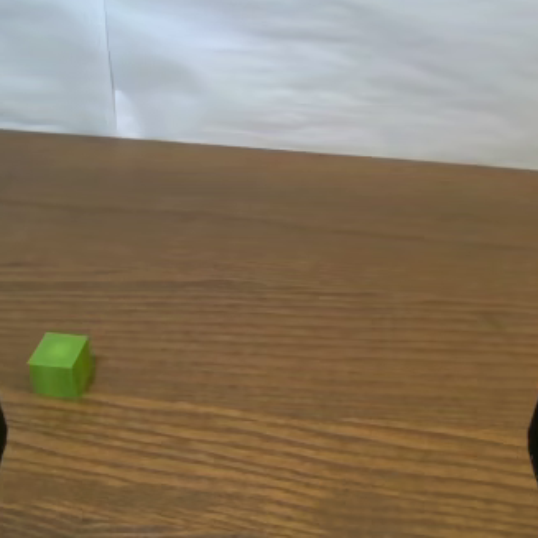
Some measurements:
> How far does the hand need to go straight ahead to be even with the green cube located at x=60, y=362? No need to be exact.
Roughly 16 cm.
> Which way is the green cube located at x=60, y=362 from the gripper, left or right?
Confirmed: left.
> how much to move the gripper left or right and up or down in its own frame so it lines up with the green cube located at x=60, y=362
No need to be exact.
It's 12 cm to the left and 13 cm down.
